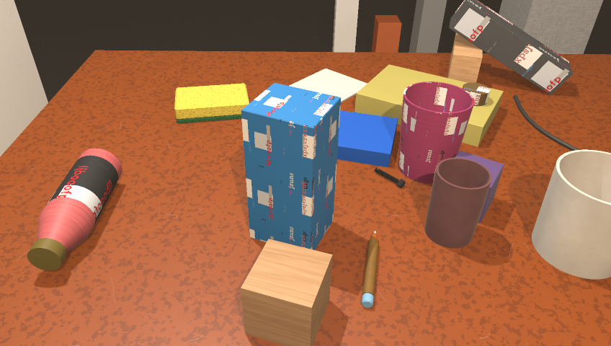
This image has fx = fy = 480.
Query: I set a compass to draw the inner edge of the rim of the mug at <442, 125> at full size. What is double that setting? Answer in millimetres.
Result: 77
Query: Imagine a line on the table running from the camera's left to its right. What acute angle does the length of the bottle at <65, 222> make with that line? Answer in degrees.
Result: 90
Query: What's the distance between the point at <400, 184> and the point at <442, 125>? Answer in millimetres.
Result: 89
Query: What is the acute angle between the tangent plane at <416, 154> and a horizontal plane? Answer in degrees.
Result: 86
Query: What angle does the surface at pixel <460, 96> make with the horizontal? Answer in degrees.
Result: 87
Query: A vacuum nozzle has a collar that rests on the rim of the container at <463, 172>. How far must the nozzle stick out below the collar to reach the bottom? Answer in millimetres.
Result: 77
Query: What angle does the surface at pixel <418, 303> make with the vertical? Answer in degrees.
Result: 90
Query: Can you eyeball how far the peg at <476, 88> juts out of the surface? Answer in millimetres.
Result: 19
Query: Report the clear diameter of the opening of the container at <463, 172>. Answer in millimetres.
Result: 49
